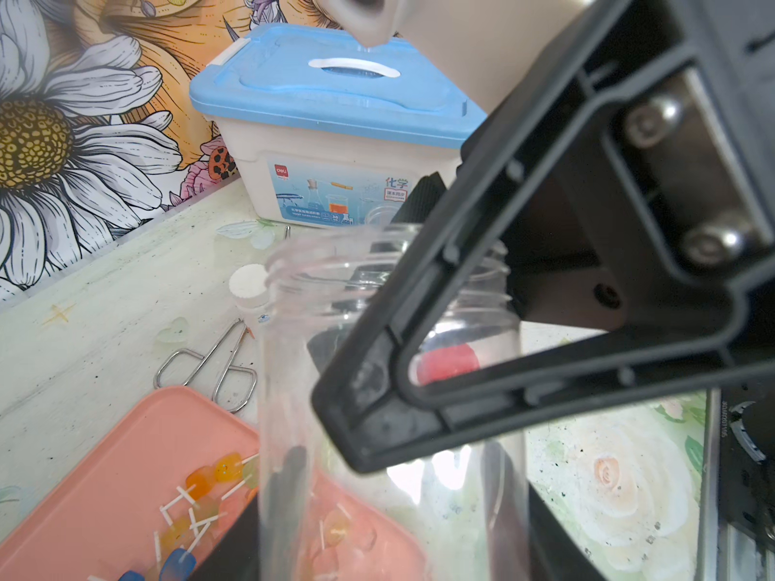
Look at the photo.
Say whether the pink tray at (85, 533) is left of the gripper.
Yes.

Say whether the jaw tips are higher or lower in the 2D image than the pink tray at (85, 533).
Higher.

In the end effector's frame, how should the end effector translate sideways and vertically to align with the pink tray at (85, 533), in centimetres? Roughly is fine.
left by 25 / down by 20

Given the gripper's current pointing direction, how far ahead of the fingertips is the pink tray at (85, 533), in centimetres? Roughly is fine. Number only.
9

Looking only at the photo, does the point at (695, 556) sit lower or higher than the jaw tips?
Lower.

